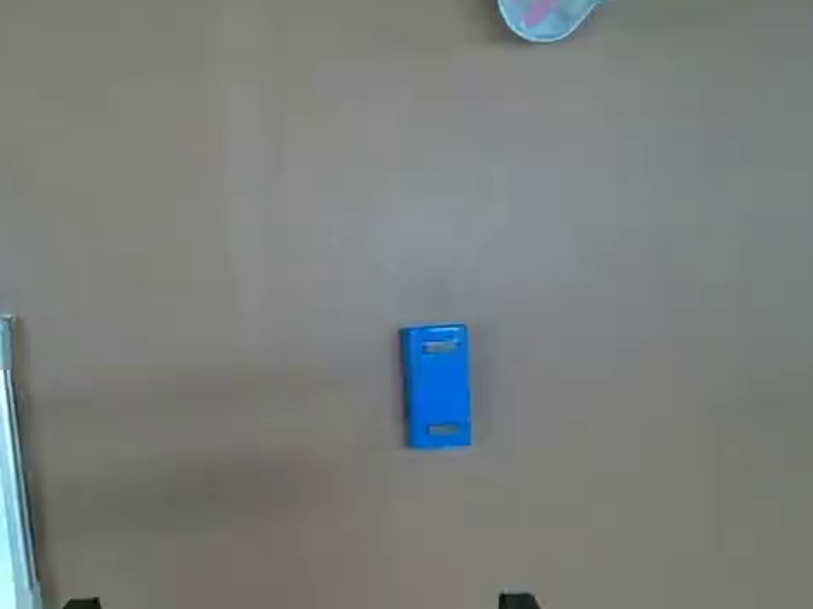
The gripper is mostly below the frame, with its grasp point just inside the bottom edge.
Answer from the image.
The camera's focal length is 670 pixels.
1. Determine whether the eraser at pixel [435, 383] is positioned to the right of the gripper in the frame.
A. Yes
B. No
A.
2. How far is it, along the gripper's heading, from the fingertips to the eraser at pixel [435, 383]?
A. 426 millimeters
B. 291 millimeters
A.
